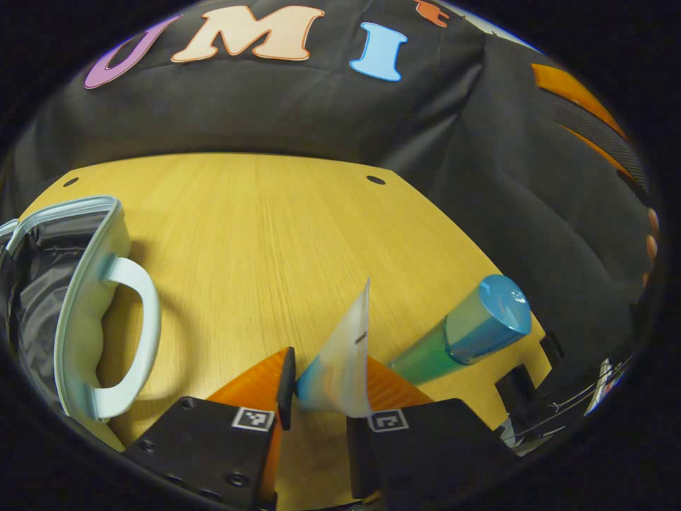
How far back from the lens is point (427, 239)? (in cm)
It's roughly 38.1 cm from the lens.
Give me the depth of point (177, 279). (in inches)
Roughly 7.2 in from the viewpoint.
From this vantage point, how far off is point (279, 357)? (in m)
Maybe 0.125 m.
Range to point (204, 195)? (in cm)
I'd say 30.8 cm.
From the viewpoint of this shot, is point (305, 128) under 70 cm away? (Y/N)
Y
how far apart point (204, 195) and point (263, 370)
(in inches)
My estimate is 12.8 in.
